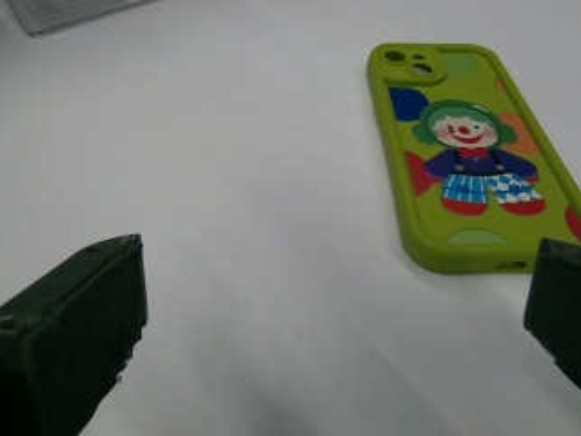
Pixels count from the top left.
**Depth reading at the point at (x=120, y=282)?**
Approx. 7.4 cm.

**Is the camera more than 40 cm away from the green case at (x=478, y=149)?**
No.

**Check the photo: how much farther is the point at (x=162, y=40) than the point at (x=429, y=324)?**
Approx. 13.1 cm.

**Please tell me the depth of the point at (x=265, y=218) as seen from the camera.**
Approx. 17.1 cm.

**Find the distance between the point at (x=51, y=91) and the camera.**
Approx. 23.6 cm.

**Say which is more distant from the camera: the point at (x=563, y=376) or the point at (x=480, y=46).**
The point at (x=480, y=46).

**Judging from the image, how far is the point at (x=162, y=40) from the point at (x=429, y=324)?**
Approx. 24.6 cm.

